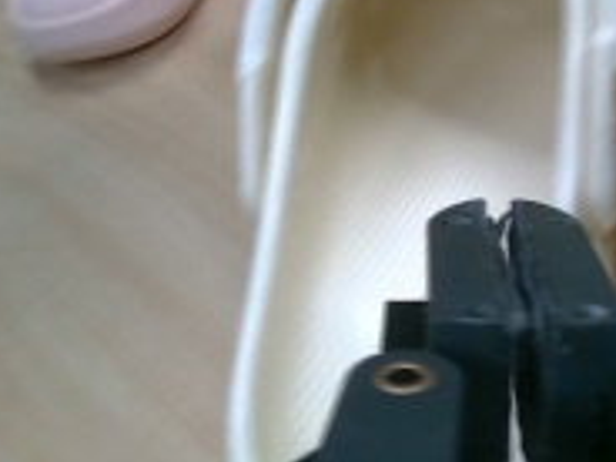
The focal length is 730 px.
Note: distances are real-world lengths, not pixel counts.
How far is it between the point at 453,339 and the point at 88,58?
0.295 metres

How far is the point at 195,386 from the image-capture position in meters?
0.234

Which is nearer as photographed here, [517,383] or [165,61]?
[517,383]

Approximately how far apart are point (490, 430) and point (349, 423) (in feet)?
0.067

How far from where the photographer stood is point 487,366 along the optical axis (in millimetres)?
76

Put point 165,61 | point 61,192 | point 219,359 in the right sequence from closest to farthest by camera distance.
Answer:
point 219,359 < point 61,192 < point 165,61

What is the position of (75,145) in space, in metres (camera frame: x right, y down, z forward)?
(-0.093, -0.035, 0.320)

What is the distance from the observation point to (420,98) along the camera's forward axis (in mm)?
223

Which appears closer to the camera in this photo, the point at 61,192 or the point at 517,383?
the point at 517,383

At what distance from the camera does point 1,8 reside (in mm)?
404

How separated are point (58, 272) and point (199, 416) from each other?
0.292 feet

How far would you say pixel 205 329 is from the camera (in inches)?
9.65

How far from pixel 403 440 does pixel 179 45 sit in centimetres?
29.7

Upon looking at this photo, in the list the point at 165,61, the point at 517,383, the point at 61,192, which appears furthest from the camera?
the point at 165,61

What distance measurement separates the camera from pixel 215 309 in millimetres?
248

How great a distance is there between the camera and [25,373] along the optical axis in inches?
10.34

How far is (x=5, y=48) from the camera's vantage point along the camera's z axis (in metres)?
0.381

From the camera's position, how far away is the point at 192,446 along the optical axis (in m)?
0.223

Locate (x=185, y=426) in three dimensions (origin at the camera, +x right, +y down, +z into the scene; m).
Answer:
(-0.035, 0.058, 0.228)

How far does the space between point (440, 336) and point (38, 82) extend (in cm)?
31.8

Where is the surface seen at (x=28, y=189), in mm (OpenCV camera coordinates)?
(-109, -17, 316)

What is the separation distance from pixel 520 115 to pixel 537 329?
146 millimetres
